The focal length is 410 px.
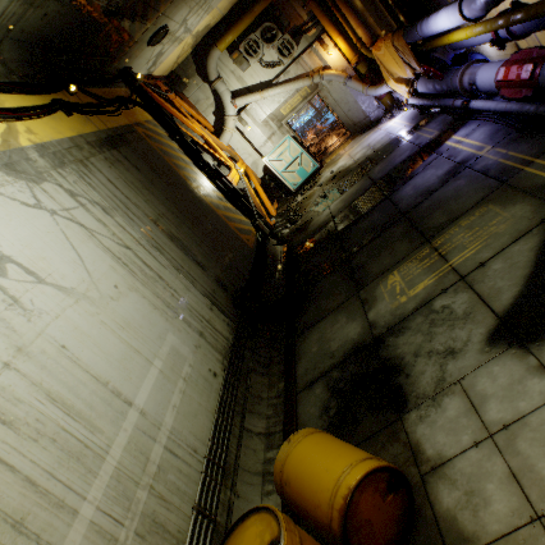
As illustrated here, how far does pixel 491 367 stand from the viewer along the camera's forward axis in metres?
4.21

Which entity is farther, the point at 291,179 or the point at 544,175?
the point at 291,179

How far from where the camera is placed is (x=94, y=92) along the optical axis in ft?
30.8

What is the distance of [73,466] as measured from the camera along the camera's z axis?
381 cm

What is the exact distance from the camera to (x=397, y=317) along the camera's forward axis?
235 inches

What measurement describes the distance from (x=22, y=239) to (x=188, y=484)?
3.38 m

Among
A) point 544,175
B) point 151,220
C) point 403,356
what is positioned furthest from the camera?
point 151,220

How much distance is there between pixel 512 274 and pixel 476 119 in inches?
228

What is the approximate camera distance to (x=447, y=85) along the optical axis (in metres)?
10.9

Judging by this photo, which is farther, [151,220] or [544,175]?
[151,220]

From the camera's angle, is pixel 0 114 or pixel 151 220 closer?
pixel 0 114

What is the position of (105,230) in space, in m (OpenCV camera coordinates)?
(-2.55, -0.67, 6.36)

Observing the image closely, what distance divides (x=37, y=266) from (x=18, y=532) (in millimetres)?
2712

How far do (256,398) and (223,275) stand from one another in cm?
289

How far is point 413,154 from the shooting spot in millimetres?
10495

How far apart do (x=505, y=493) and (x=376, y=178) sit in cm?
911

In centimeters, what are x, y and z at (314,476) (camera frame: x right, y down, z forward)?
(38, 181, 382)

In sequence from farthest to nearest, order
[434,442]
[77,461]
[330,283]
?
[330,283], [434,442], [77,461]

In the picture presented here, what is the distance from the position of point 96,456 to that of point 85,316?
1.62m

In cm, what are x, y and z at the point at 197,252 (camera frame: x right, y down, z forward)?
(-151, -45, 843)

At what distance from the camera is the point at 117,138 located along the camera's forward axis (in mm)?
8807

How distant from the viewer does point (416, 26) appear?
33.1 ft

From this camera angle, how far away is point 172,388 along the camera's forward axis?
5.39m
